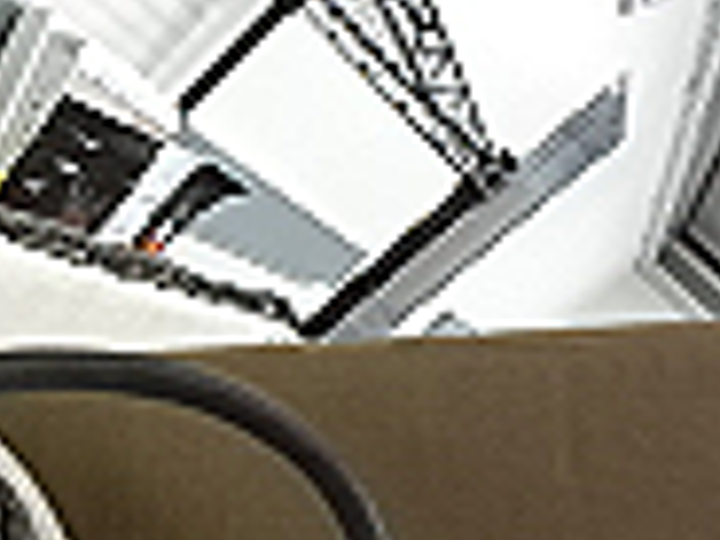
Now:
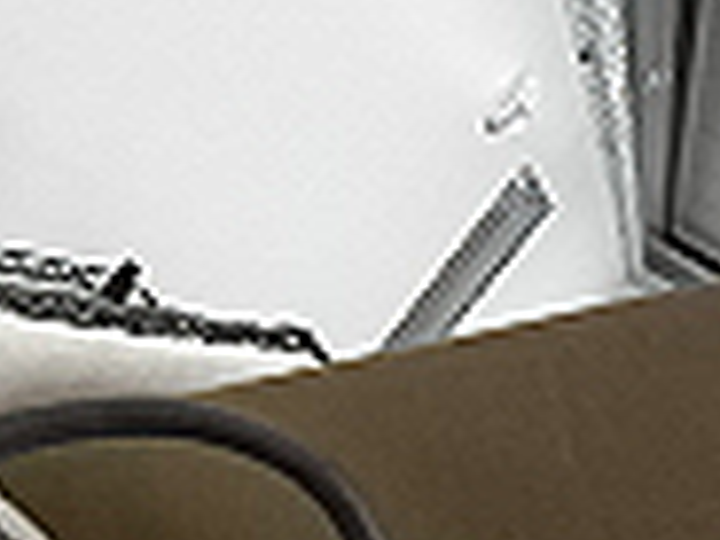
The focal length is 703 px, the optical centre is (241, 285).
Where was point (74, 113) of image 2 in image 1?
out of view
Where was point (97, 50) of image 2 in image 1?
out of view
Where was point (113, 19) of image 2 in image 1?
out of view
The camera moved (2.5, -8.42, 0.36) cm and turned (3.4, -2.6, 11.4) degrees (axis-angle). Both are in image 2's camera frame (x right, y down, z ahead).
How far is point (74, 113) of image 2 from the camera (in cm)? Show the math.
Same point in image 1: out of view, so can't triangulate
Estimated depth ≈ 69.9 cm
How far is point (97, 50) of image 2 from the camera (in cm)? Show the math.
Same point in image 1: out of view, so can't triangulate
Estimated depth ≈ 68.5 cm
